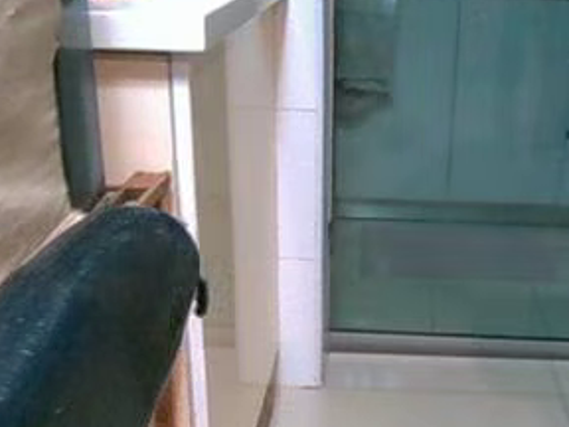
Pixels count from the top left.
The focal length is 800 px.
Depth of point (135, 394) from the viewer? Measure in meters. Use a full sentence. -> From where the picture was taken, point (135, 394) is about 0.088 m away.
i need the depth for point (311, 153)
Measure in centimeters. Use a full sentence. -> In this image, the depth of point (311, 153) is roughly 125.9 cm.
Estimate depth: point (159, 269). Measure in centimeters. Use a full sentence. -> The distance from the camera to point (159, 269) is 9.3 cm.
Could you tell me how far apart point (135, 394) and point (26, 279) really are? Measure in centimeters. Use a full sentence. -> A straight line from point (135, 394) to point (26, 279) would be 1.8 cm long.
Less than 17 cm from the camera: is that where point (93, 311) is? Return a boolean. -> True
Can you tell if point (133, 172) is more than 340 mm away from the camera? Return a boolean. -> True
